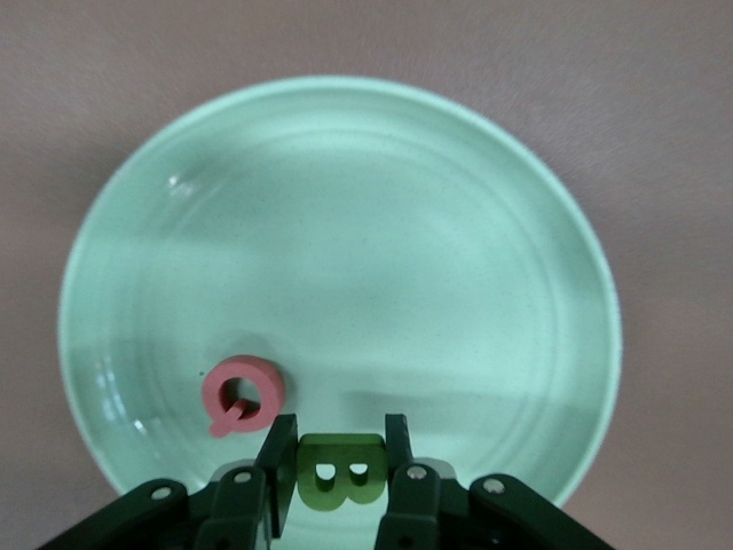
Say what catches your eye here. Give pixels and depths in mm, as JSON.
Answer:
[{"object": "mint green plate", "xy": [457, 230], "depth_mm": 164}]

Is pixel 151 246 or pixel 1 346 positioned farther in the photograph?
pixel 1 346

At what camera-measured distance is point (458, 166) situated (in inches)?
6.08

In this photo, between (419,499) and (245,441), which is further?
(245,441)

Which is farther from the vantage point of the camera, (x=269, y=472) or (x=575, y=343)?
(x=575, y=343)

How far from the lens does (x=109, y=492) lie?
20.1cm

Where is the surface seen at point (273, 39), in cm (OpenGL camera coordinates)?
(-3.4, 8.4, -15.5)

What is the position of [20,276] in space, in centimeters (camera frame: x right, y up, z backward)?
(-14.2, 0.0, -17.9)

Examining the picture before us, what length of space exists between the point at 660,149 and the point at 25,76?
23.2 centimetres

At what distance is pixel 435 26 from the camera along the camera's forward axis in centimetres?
15.2

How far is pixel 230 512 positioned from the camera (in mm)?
98

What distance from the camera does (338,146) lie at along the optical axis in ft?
0.513

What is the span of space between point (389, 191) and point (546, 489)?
12.7 centimetres

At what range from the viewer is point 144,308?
0.170m

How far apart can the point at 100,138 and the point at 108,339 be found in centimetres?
7.6

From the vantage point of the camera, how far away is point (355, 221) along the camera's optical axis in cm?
16.5

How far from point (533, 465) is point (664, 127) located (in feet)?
0.440

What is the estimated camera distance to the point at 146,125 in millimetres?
163
